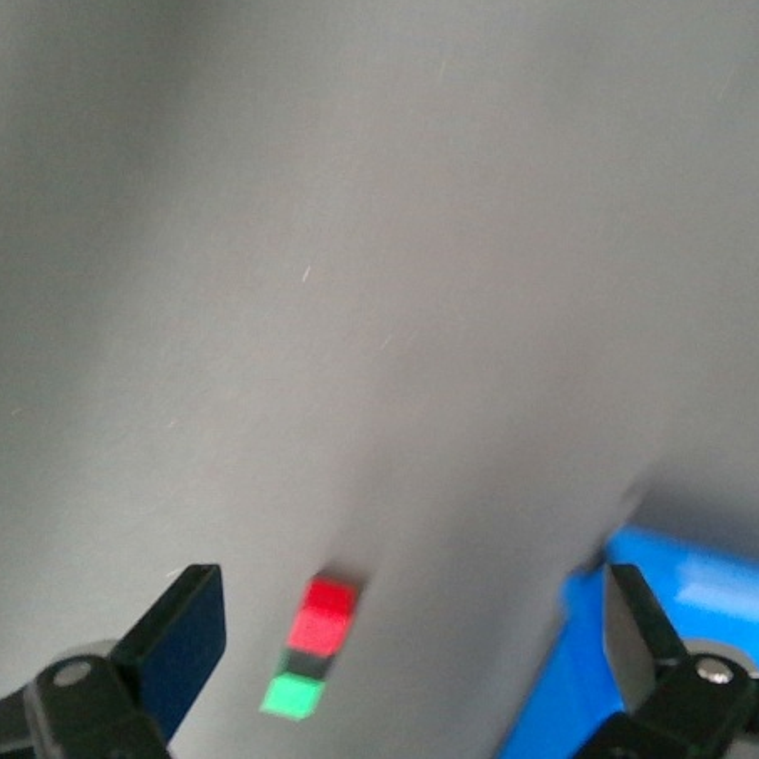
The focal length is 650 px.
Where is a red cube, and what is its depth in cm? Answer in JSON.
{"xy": [325, 615], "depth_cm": 49.3}
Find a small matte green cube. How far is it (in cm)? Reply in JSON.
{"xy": [292, 699], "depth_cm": 52.7}
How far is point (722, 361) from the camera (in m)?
0.473
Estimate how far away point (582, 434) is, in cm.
48.7
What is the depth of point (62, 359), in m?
0.445
